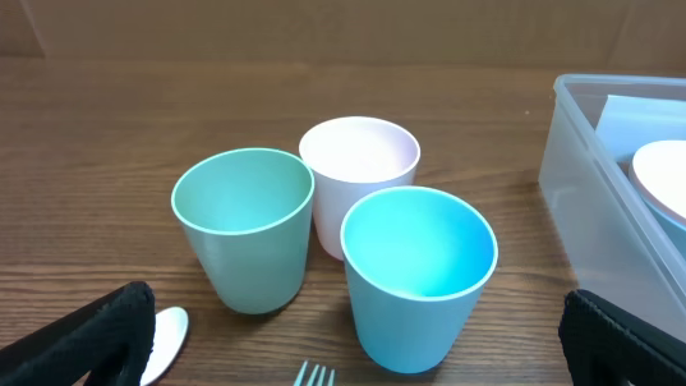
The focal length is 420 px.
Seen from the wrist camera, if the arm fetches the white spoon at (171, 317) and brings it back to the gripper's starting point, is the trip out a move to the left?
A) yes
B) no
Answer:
A)
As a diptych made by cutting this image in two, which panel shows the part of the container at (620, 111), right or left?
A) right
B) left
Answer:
A)
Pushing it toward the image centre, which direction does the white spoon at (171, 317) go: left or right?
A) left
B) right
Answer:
B)
